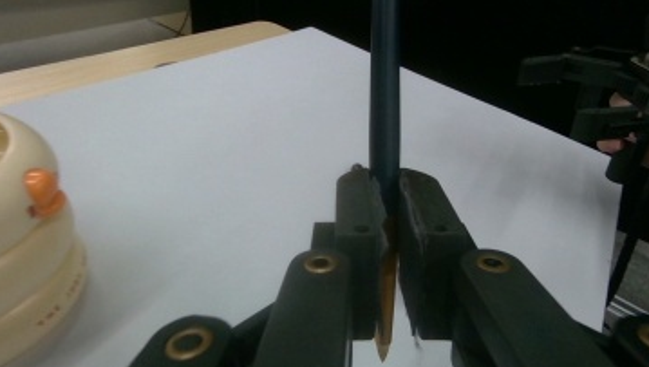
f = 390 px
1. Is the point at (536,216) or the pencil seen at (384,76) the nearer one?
the pencil seen at (384,76)
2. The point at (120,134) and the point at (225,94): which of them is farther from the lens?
the point at (225,94)
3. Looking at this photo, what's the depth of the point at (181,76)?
44.4 centimetres
